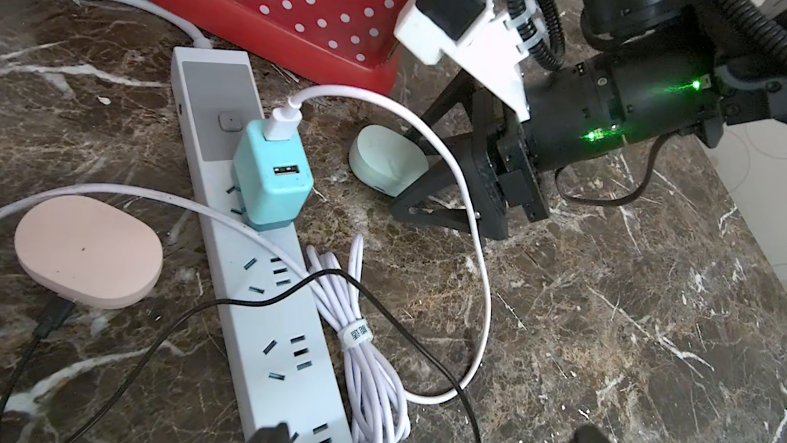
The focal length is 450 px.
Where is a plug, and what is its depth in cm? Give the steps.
Location: (270, 163)
Edge pixels: (258, 119), (286, 225)
Size in pixels = sqrt((286 - 258)**2 + (225 - 119)**2) = 110 px
Physical size ~ 5.4 cm
Depth = focal length * physical size / size in pixels = 450 * 5.4 / 110 = 22.1 cm
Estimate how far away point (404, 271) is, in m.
0.318
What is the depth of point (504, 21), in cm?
25.4
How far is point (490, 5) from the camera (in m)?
0.242
